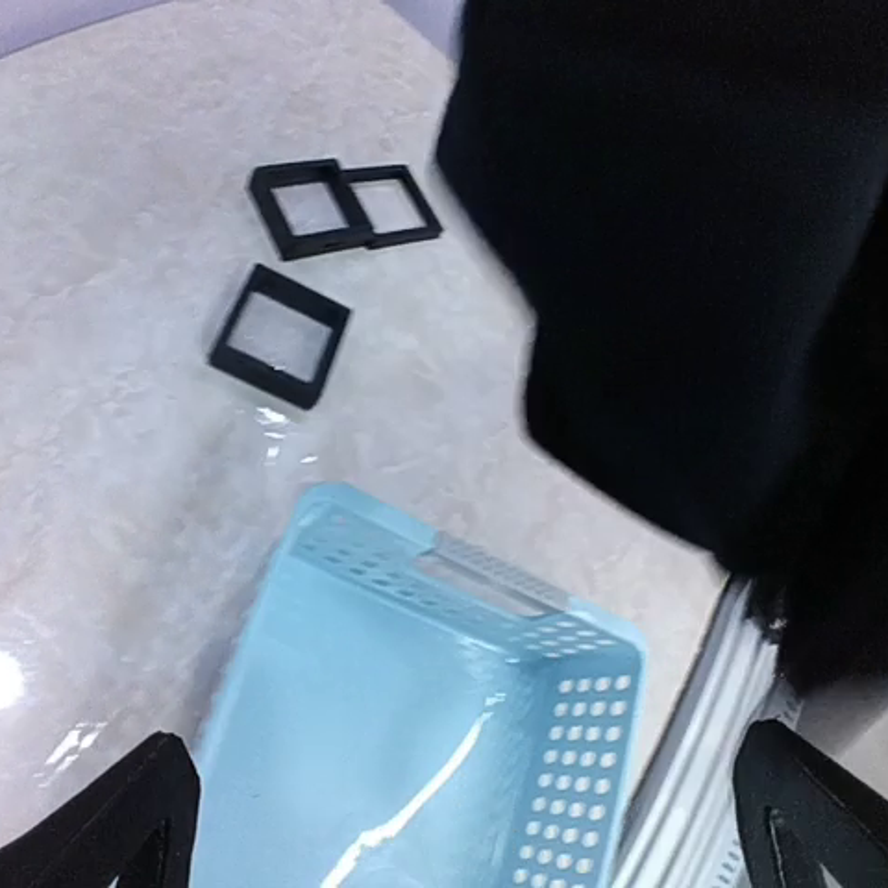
Should the jaws be shifted right to match up with the black square frame box seen at <228, 359>? Return a boolean.
Answer: False
Compute the distance along the gripper's forward axis from the finger tips to the black square frame box seen at <228, 359>. In centimeters, please.
Answer: 27.5
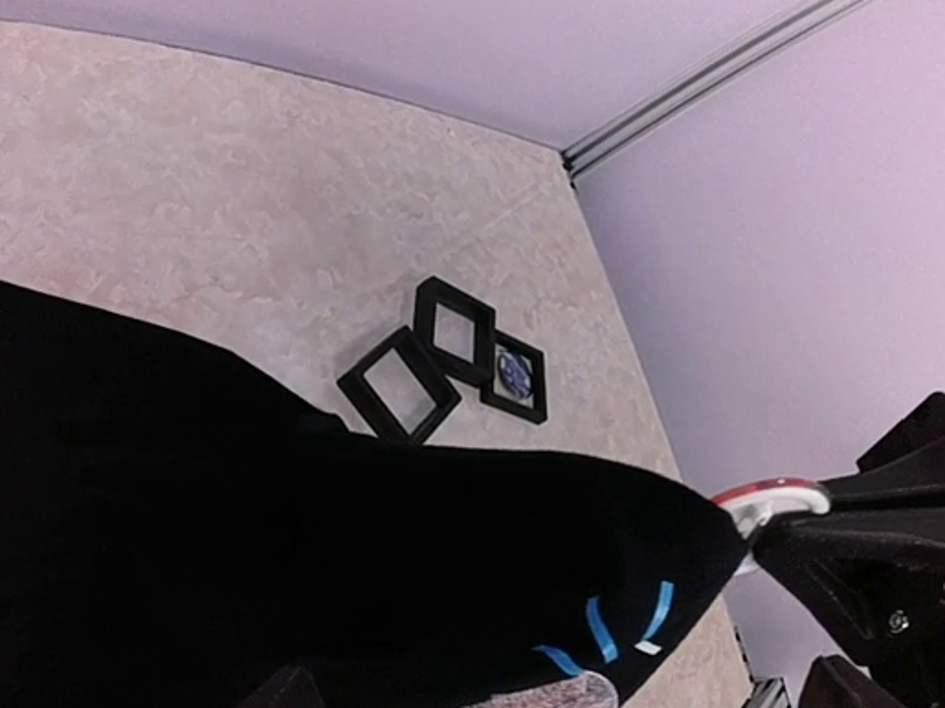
Should the jaws be shifted right to match up with the cloth seen at <180, 532>? Return a boolean.
Answer: False
Compute the distance along the gripper's forward axis from the finger tips to the cloth seen at <180, 532>. In centimeters, please.
Answer: 16.1
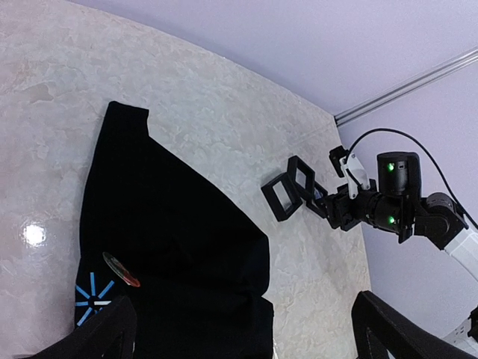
Should the jaws be shifted right to match up with the cloth seen at <196, 254>? Return a boolean.
Answer: False
Compute the distance along the gripper's forward axis from the finger tips to the cloth seen at <196, 254>. In centimeters, please.
Answer: 17.2
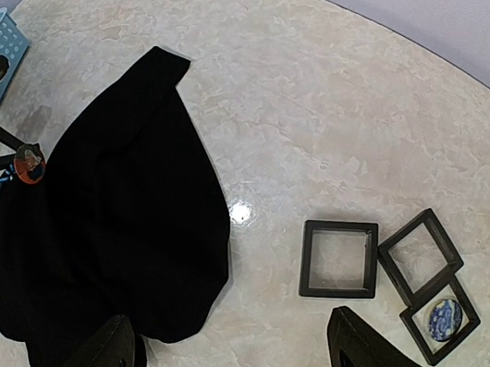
Should the jaws be shifted right to match up with the garment seen at <122, 229>? Return a boolean.
Answer: False
Compute the distance along the gripper's forward axis from the finger tips to the garment seen at <122, 229>. In centimeters, please.
Answer: 17.7
